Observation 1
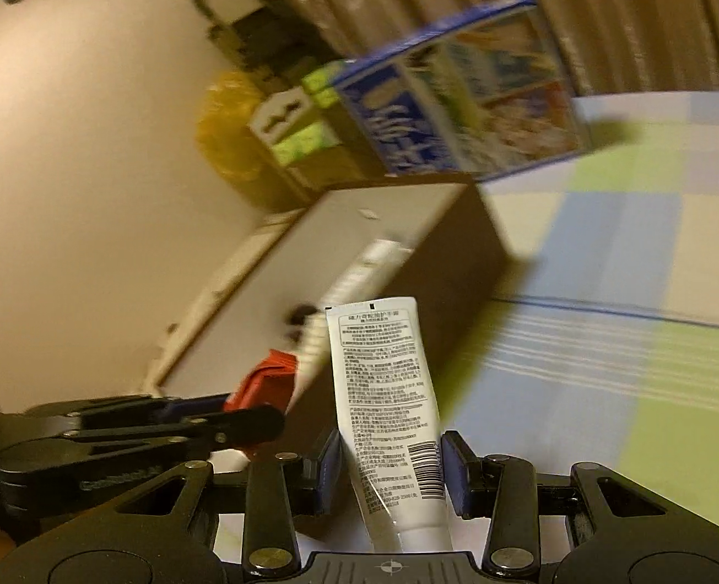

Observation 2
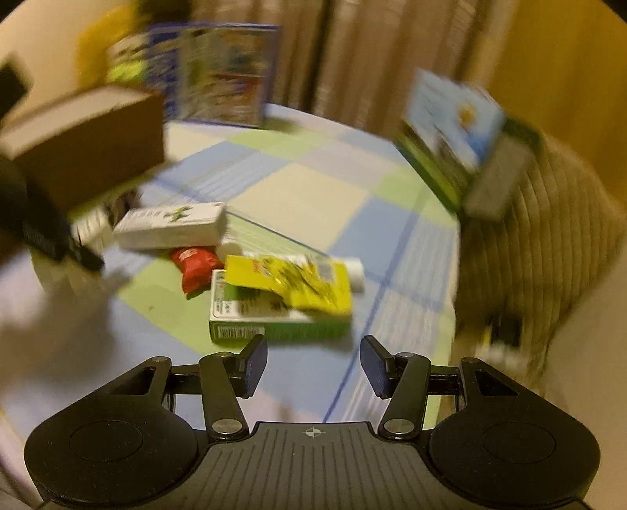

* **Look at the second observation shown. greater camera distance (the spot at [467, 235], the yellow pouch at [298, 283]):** spot at [467, 235]
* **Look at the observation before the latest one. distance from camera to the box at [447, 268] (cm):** 33.6
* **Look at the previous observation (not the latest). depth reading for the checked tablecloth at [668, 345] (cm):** 24.8
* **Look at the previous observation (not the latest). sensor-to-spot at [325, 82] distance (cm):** 142.9
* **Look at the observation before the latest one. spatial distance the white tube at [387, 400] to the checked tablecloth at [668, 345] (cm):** 24.6
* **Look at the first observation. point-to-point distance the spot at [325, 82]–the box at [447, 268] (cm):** 136.2
